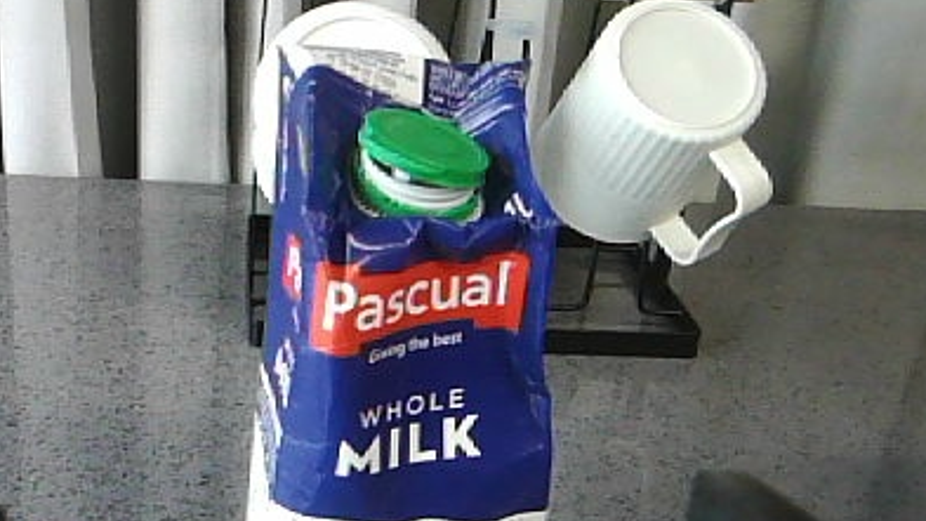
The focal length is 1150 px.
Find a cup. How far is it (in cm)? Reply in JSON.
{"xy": [663, 100], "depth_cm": 49.2}
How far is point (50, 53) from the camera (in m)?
0.697
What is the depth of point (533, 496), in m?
0.279
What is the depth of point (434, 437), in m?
0.268
